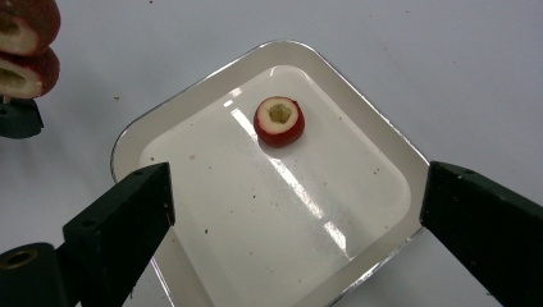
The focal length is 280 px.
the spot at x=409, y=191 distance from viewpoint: 160 mm
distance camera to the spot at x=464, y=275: 144 mm
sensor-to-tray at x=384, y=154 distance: 170 mm
